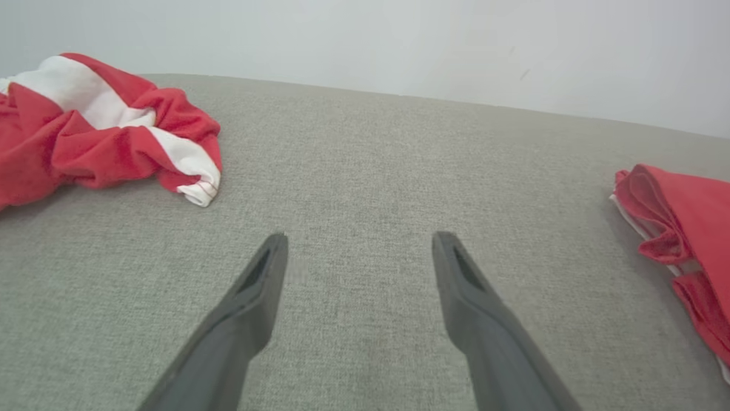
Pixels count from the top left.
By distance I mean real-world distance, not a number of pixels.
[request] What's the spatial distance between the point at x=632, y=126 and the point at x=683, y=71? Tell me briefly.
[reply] Just about 28.3 cm.
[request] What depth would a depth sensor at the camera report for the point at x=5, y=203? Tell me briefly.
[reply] I'd estimate 18.9 cm.
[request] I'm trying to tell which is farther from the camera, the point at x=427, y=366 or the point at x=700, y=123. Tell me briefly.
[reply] It would be the point at x=700, y=123.
